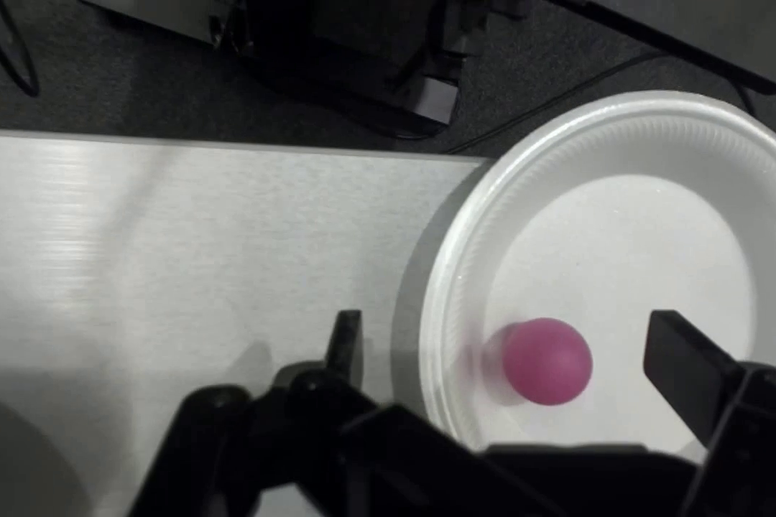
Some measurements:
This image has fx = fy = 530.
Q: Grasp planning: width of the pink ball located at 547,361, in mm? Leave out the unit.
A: 39
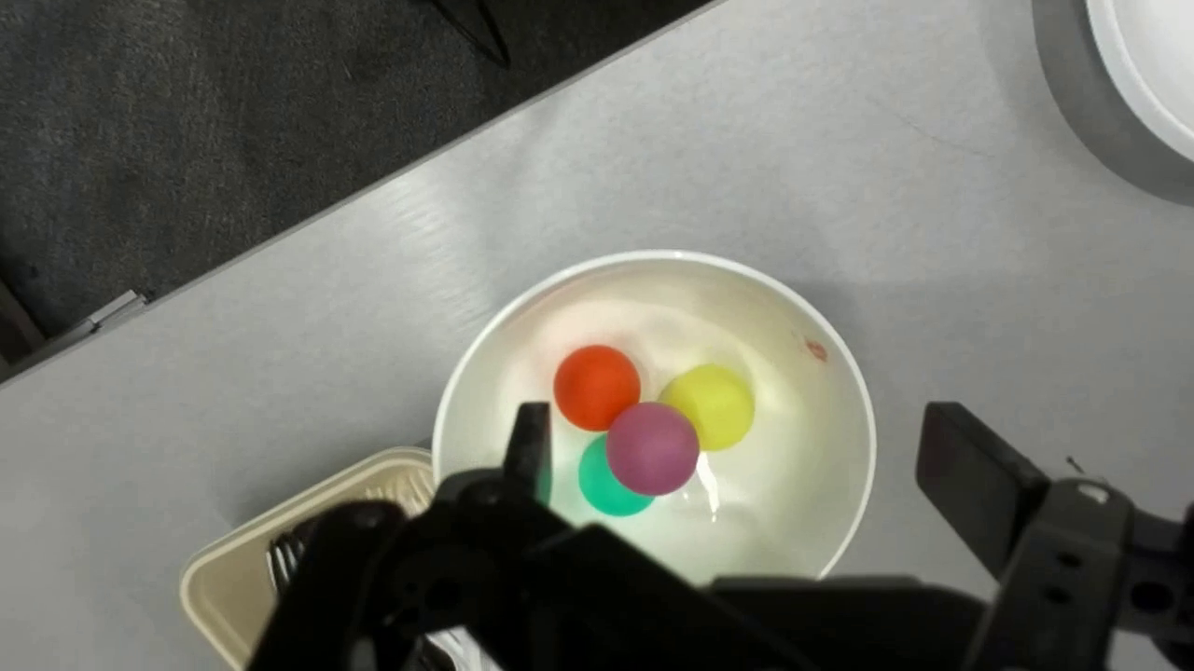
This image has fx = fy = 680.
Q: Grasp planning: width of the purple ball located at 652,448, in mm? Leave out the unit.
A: 41
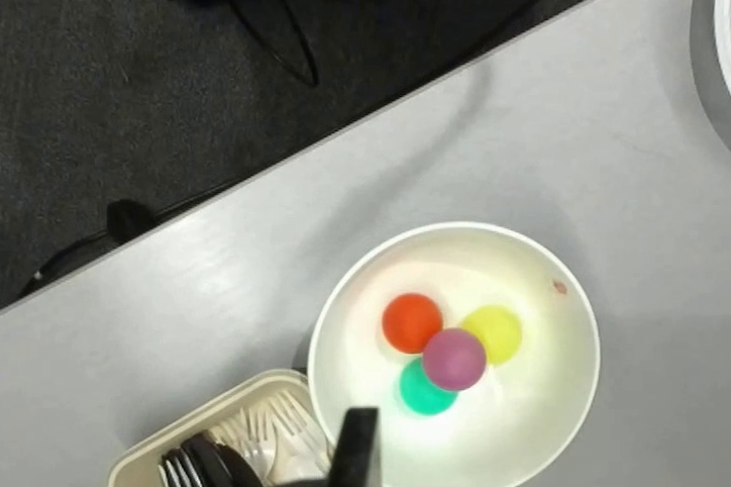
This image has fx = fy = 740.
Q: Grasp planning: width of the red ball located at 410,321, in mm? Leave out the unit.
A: 37
